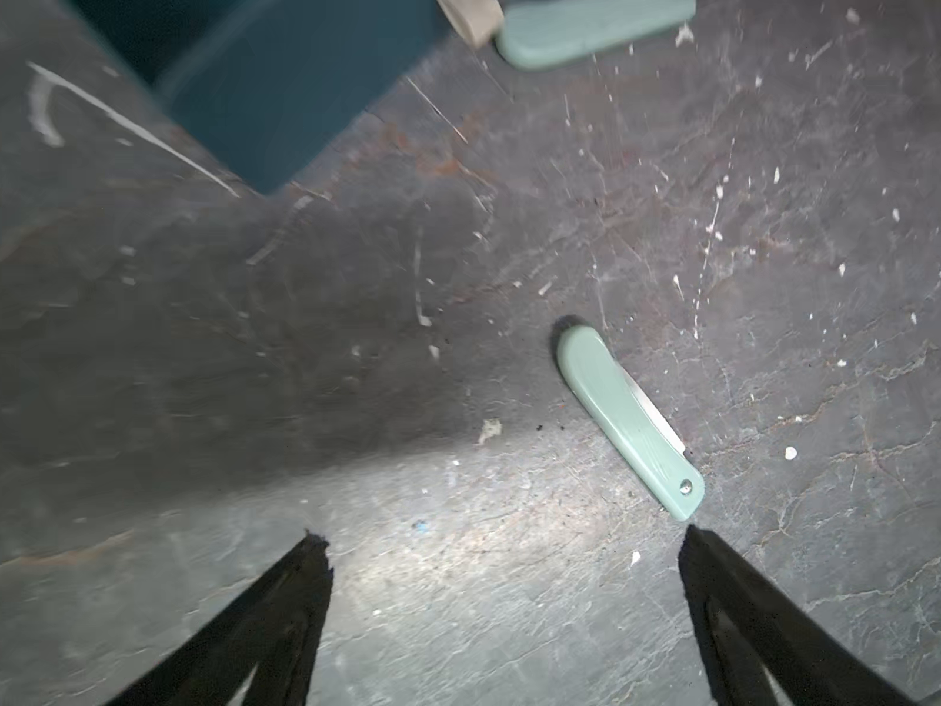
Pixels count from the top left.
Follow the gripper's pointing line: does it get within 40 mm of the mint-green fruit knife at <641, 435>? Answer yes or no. no
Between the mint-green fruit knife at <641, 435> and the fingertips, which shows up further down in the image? the fingertips
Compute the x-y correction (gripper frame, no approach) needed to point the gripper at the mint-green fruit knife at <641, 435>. 57 mm right; 24 mm down
